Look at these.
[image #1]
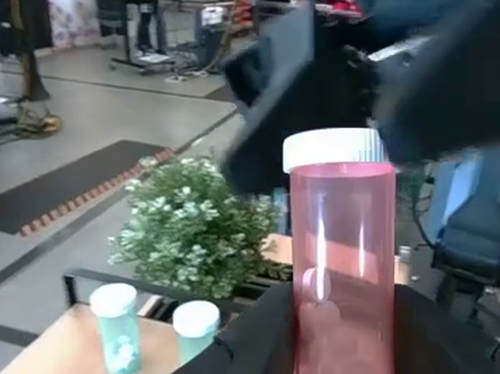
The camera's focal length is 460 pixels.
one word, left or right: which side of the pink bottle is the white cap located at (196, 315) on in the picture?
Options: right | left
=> left
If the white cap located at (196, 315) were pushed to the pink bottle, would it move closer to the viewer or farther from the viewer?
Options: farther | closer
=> closer
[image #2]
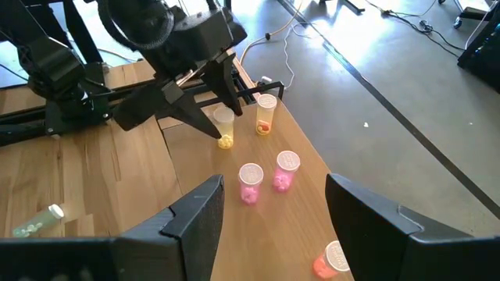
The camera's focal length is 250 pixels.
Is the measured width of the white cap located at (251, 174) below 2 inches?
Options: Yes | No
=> Yes
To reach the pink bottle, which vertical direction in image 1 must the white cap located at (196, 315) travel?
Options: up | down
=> up
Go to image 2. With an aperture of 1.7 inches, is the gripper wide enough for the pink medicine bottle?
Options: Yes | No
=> Yes
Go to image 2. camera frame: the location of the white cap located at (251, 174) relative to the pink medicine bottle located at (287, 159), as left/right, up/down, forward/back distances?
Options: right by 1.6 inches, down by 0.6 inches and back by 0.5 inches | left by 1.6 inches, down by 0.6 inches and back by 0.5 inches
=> left by 1.6 inches, down by 0.6 inches and back by 0.5 inches
